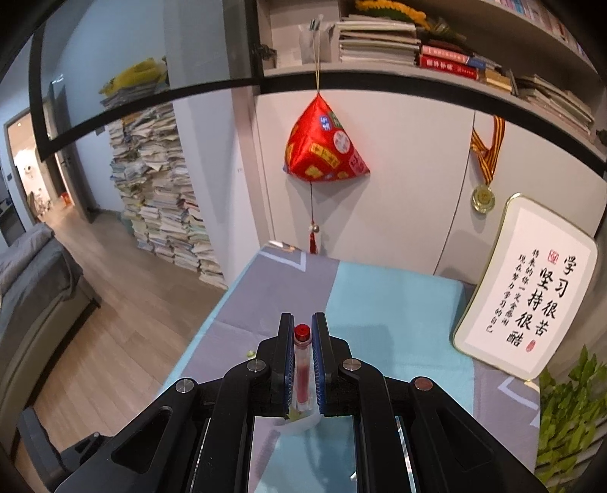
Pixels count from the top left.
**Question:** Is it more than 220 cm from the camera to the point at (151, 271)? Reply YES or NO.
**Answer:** NO

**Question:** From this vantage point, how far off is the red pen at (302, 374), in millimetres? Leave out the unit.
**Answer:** 116

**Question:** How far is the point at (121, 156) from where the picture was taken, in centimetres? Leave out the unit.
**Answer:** 88.0

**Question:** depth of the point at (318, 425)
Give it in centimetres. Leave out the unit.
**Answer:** 23.2

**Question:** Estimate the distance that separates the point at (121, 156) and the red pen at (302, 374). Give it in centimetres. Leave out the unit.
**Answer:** 137.0

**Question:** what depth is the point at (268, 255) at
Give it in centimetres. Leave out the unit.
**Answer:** 47.8

